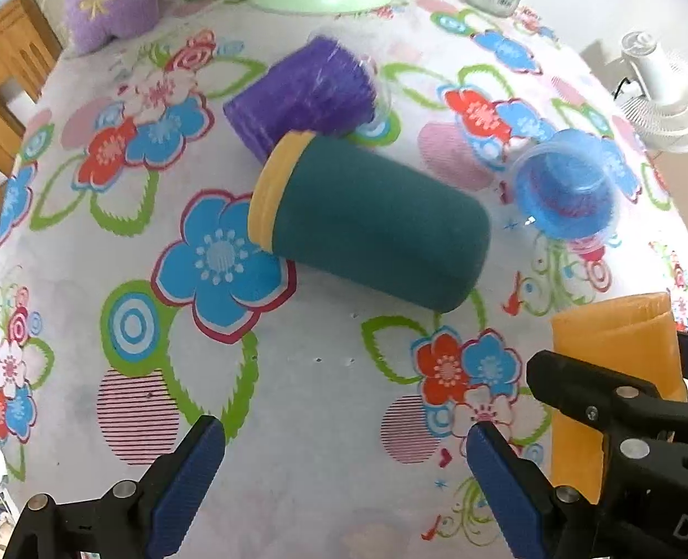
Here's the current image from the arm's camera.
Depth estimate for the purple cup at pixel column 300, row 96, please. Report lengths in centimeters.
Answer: 16.4 cm
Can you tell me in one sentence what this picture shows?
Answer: A black gripper is held over a table with a bright floral cover, where several colourful cups and cylinder-shaped objects are scattered.
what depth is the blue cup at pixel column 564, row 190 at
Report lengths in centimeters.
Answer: 19.4 cm
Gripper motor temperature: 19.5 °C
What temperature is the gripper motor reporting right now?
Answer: 19.5 °C
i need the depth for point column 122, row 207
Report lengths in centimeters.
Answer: 19.6 cm
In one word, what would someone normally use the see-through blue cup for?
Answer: Drinking
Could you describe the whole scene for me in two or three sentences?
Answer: A white table cover printed with blue and red flowers, green leaves and circles fills most of the view. On it are a dark green cylinder with a yellow end, a purple cylinder, a see-through blue cup and an orange object, with part of a purple soft toy in the top left corner. Black gripper parts reach in from the bottom, and a white fan stands in the background on the right.
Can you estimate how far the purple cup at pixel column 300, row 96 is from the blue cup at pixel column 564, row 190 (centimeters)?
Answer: 17.9 cm
